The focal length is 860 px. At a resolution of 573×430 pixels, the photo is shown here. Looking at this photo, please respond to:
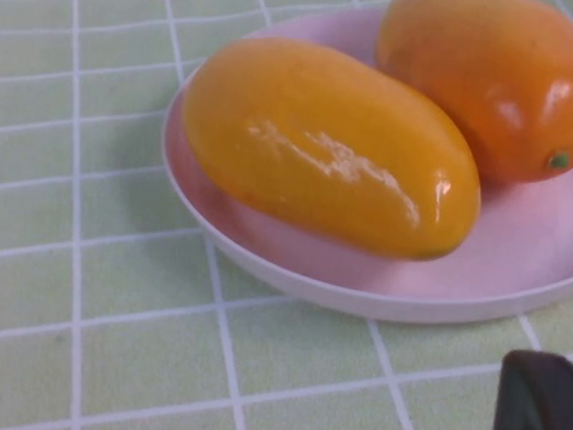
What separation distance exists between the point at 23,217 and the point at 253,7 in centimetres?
18.0

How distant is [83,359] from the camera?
0.877 feet

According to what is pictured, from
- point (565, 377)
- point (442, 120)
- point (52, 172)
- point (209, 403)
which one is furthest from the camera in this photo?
point (52, 172)

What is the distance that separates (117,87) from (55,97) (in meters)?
0.028

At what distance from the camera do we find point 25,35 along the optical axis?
0.420 meters

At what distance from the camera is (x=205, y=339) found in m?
0.274

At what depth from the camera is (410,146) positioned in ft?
0.872

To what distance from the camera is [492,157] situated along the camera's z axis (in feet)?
0.970

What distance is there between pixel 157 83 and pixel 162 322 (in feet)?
0.474

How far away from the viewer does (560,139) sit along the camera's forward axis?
0.288 m

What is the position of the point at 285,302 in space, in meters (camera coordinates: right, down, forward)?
(0.000, 0.029, 0.286)

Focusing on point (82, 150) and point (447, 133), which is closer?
point (447, 133)

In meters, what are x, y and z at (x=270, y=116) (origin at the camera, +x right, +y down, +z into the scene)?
(-0.005, -0.032, 0.276)

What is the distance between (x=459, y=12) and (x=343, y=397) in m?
0.145

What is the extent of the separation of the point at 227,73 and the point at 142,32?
0.144 meters

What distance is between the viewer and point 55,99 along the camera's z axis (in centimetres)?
37.8

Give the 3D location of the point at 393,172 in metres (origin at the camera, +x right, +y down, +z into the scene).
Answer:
(0.032, -0.013, 0.262)

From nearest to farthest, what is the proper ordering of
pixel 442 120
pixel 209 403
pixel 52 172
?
pixel 209 403 < pixel 442 120 < pixel 52 172

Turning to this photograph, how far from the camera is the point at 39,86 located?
0.386m

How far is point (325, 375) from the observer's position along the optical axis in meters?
0.263

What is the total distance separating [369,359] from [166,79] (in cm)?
18.1

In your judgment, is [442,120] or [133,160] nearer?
[442,120]

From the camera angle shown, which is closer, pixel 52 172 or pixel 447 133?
pixel 447 133
